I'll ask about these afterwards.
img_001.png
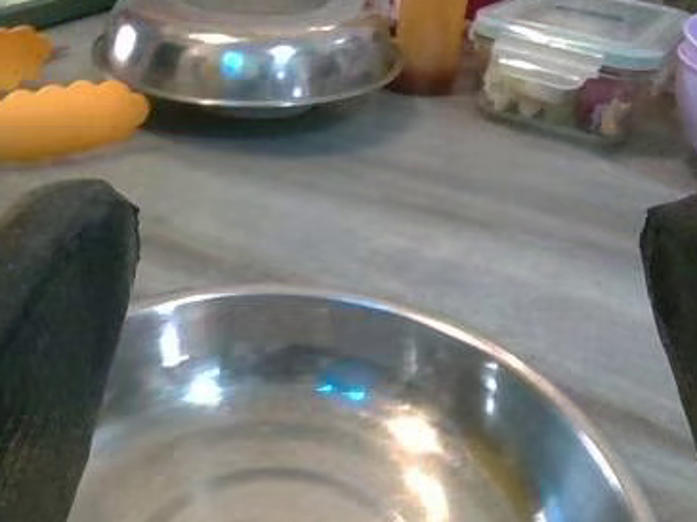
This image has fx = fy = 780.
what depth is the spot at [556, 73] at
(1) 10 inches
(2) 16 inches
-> 2
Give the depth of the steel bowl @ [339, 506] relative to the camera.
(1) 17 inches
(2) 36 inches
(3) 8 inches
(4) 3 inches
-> 3
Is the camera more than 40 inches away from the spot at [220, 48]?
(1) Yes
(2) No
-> 2
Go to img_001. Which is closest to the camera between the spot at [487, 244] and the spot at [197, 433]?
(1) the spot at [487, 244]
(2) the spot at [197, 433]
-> 2
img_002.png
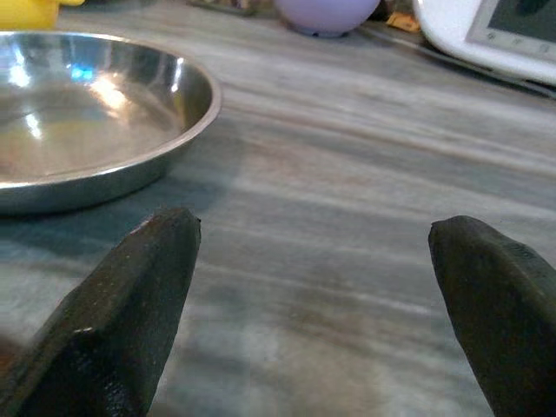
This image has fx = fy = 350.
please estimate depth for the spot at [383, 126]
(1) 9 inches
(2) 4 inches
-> 1
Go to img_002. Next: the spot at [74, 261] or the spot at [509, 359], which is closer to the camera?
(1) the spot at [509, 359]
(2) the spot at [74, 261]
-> 1
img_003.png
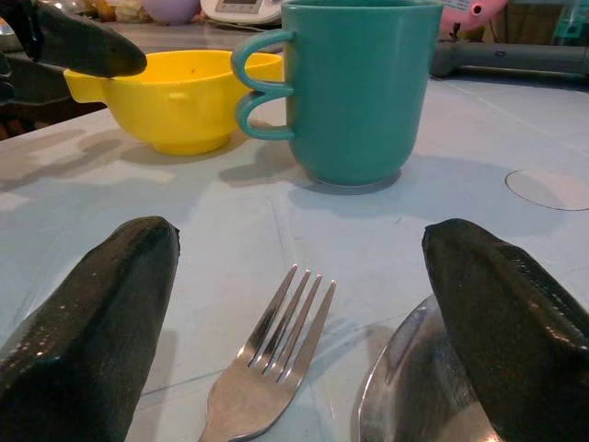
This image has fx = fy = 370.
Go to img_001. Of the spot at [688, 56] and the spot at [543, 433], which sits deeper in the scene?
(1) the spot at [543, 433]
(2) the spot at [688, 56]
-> 2
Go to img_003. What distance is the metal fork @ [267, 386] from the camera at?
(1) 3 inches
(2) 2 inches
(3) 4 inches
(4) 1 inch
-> 3
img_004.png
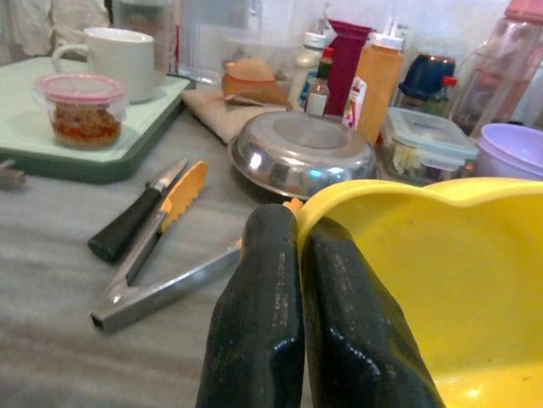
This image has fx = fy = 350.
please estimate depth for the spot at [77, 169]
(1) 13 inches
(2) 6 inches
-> 1
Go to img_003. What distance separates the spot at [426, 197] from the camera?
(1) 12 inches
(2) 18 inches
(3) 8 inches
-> 3
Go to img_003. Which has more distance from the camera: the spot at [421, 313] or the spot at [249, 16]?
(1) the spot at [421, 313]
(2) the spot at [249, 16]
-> 2
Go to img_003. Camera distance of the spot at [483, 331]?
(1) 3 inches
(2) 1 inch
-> 1
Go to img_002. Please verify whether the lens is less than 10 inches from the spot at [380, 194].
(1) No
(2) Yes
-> 2
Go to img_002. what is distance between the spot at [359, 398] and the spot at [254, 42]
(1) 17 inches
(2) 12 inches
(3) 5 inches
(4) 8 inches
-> 2
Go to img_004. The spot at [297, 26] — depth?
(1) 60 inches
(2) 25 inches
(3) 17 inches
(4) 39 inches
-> 2
